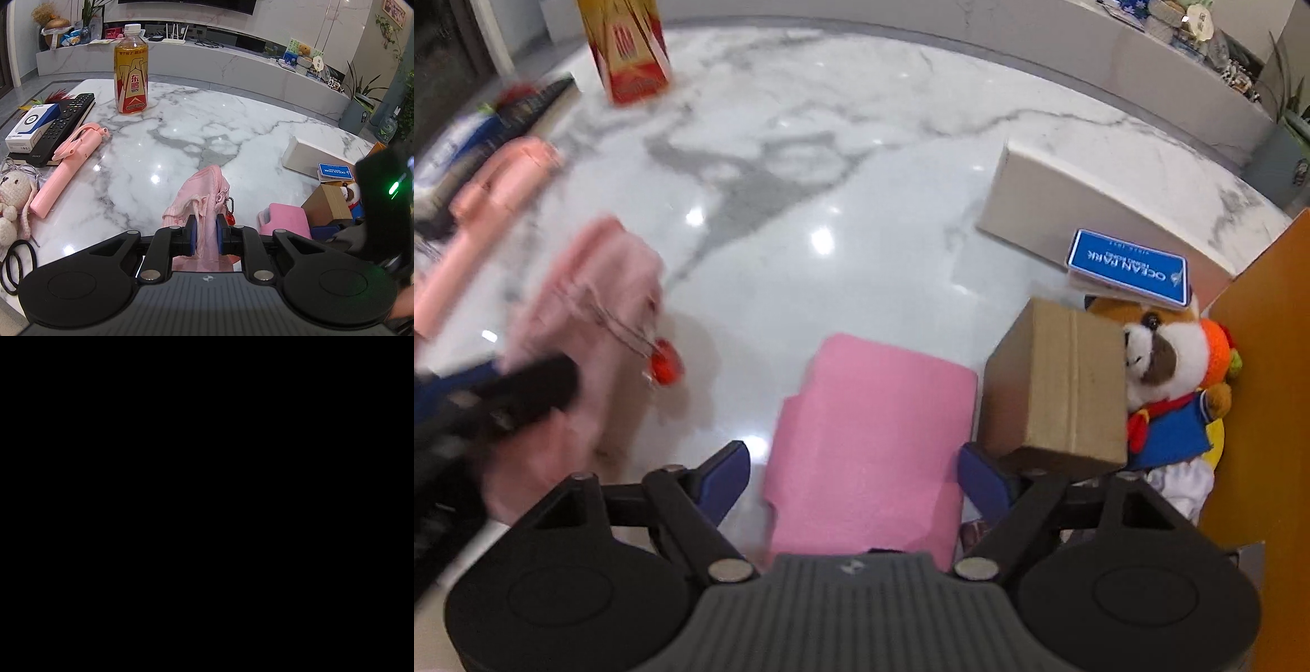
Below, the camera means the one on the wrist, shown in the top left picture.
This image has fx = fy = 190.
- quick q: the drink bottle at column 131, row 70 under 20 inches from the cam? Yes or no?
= yes
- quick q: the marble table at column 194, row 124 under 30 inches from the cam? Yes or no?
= yes
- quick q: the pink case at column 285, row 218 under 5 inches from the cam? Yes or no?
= no
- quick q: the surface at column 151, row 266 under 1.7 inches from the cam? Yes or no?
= no
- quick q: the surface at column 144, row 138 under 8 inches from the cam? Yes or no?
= no
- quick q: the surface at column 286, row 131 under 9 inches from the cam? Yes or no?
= no
